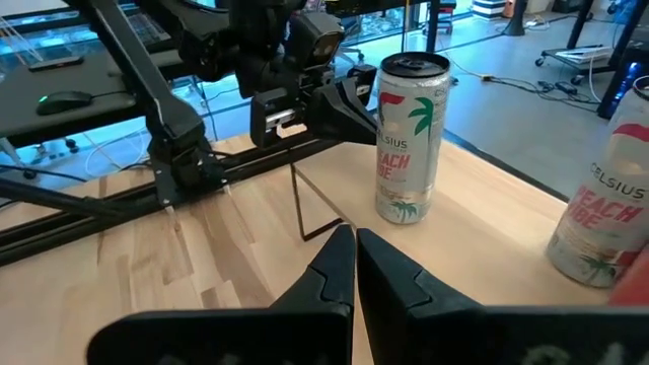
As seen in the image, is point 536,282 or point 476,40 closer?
point 536,282

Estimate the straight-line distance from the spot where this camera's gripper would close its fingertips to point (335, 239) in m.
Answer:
0.019

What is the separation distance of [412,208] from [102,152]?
2774 mm

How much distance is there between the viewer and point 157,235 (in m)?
0.556

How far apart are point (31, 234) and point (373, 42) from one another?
3583 mm

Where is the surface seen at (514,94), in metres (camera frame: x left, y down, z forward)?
(-1.542, -0.736, 2.748)

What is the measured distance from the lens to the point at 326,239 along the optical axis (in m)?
0.524

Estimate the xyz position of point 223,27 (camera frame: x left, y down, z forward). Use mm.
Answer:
(130, -187, 395)

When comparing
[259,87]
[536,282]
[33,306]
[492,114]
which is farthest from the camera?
[492,114]

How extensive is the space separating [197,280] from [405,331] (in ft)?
1.578

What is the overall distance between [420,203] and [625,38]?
123.77 inches

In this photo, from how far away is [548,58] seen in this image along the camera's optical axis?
3.273 m

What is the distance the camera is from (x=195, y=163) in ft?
1.973

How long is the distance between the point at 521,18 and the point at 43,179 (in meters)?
4.762

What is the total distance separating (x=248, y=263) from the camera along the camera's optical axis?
49.6cm

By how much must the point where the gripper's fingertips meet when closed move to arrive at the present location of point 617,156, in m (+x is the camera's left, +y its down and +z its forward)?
(-0.175, -0.035, 0.102)

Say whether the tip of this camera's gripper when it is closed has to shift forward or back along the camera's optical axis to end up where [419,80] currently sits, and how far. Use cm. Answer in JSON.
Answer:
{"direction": "forward", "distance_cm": 13.9}

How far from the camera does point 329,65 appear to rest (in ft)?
1.206

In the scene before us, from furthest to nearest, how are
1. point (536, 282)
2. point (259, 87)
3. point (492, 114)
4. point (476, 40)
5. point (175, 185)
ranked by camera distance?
point (476, 40) → point (492, 114) → point (175, 185) → point (259, 87) → point (536, 282)

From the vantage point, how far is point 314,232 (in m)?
0.534

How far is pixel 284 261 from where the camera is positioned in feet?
1.624

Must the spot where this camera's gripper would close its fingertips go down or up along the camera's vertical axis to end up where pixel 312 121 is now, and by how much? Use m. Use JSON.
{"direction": "up", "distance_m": 0.081}

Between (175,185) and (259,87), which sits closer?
(259,87)

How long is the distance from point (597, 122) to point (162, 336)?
9.886ft

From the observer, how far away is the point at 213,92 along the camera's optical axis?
3096mm

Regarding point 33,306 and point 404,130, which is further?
point 33,306

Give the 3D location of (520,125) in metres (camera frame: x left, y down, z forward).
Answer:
(-1.372, -0.413, 2.368)
